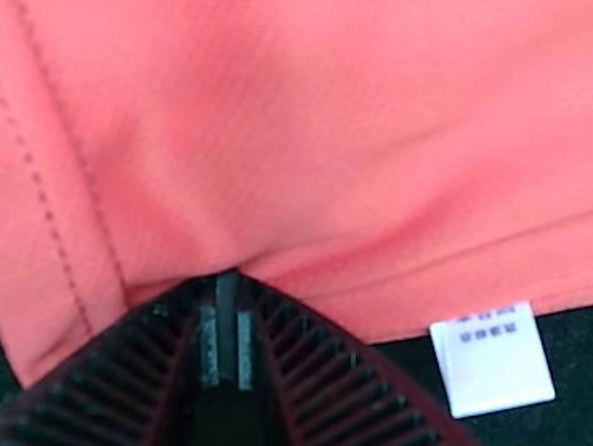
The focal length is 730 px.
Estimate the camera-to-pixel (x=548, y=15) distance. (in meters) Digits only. 0.110
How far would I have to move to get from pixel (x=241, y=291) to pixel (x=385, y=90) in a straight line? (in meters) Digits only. 0.039
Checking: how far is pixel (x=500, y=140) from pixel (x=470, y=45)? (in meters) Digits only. 0.018
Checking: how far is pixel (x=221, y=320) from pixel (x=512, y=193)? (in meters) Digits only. 0.053
